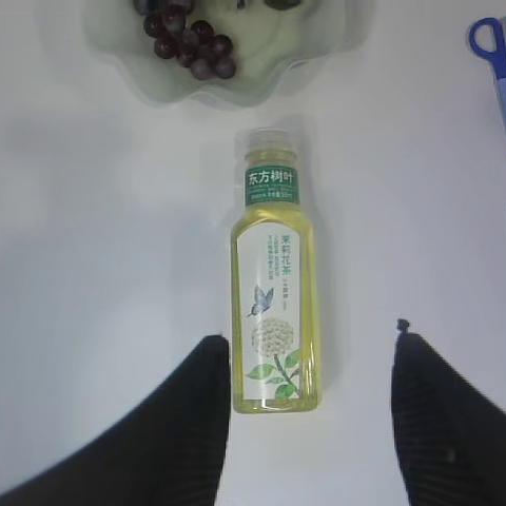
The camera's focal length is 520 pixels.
Tell me if the bottle would slide into a 3 centimetres opening without touching the sides. (yes/no) No
need width of the green label
Report lengths in centimeters. No need to be exact. Don't use digits. Three centimetres
How long does the green label measure from end to end in centimeters? No need to be exact. Don't use digits. Four centimetres
Whats the length of the bottle
Report lengths in centimeters. No need to be exact. Don't use digits. Twenty centimetres
Depth of the white cap from the viewer in centimeters? No need to be exact. Don't use digits. Thirty-nine centimetres
Between the wavy-edged light green plate near (273, 39) and the green label near (271, 183), how far is it in centimeters? No need to be exact. Don't use digits. Fifteen centimetres
